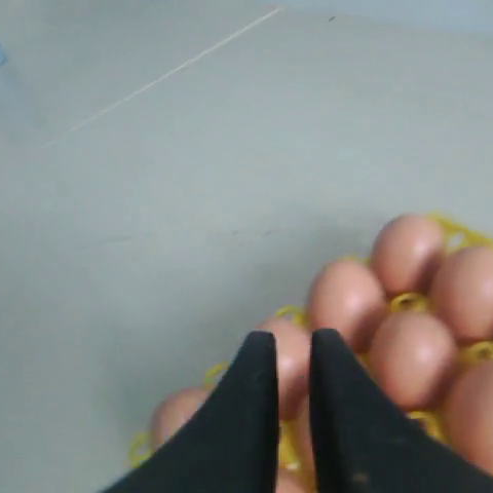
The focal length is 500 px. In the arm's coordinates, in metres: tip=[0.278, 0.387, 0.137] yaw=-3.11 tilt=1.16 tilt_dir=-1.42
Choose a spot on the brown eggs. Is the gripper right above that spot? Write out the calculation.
Brown eggs: at (411, 354)
Where the gripper would land: below the picture
Offset right in the picture ≈ 0.031 m
Offset up in the picture ≈ 0.062 m
Picture right, in the arm's axes = (cos(yaw), sin(yaw)) = (cos(-3.11), sin(-3.11)) = (-1.000, -0.032)
Picture up, in the arm's axes = (-sin(yaw), cos(yaw)) = (0.032, -1.000)
Move = offset right · picture right + offset up · picture up = 0.031 · (-1.000, -0.032) + 0.062 · (0.032, -1.000) = (-0.029, -0.063) m
Goal = tip + move = (0.278, 0.387) + (-0.029, -0.063) = (0.249, 0.324) m
Length of the move = √((-0.029)² + (-0.063)²) = 0.069 m
Lined up (within 0.02 m)? 0.069 ≥ 0.02, so no
